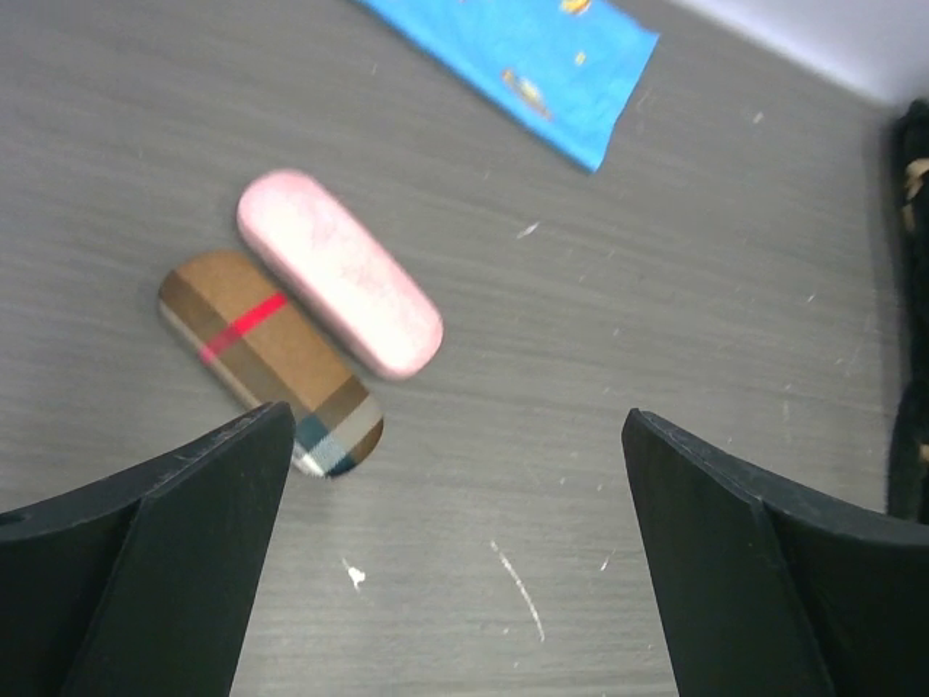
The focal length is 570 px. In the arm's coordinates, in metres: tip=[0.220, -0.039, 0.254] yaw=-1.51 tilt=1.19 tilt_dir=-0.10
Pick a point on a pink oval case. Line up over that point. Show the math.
Pink oval case: pixel (295, 224)
Spot straight below the gripper: (321, 468)
Error right in the image ≈ -0.030 m
Error up in the image ≈ 0.148 m
Image right, in the arm's axes = (cos(yaw), sin(yaw)) = (cos(-1.51), sin(-1.51)) = (0.061, -0.998)
Image up, in the arm's axes = (-sin(yaw), cos(yaw)) = (0.998, 0.061)
Move = error right · image right + error up · image up = -0.030 · (0.061, -0.998) + 0.148 · (0.998, 0.061) = (0.146, 0.039) m
Goal = tip + move = (0.220, -0.039) + (0.146, 0.039) = (0.366, 0.000) m
Length of the move = √(0.146² + 0.039²) = 0.151 m
Already lined up (within 0.02 m)? 0.151 ≥ 0.02, so no
